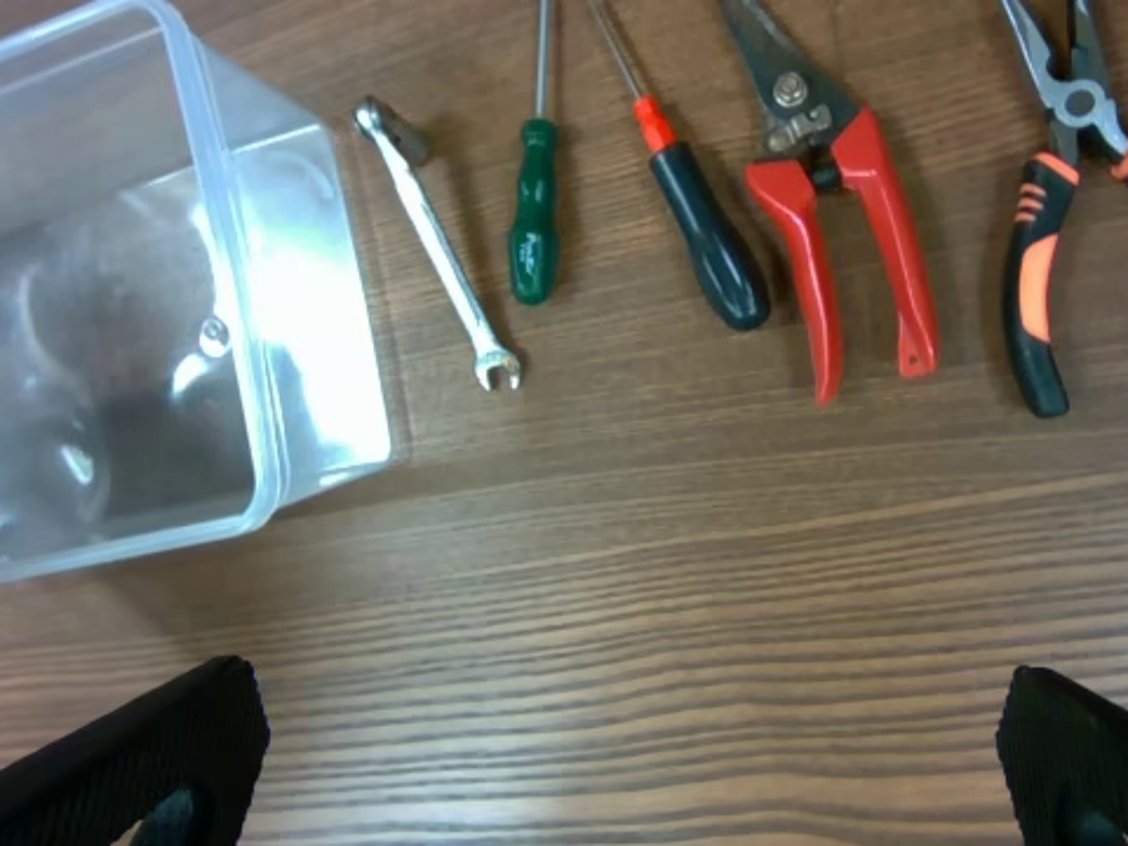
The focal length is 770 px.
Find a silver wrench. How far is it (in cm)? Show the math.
Pixel: (388, 130)
Opposite edges: (375, 99), (513, 389)
Size in the image = sqrt((513 - 375)^2 + (389 - 99)^2) = 321 px
Real size: about 13.1 cm
Depth = focal length * real size / size in the image = 770 * 13.1 / 321 = 31.4 cm
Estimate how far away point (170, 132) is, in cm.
33.9
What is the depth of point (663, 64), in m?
0.31
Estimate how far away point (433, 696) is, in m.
0.35
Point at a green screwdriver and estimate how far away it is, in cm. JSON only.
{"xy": [534, 231], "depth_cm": 30.4}
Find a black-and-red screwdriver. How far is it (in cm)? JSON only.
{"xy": [734, 283], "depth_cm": 28.5}
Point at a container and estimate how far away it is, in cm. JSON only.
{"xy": [132, 374], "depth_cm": 37.9}
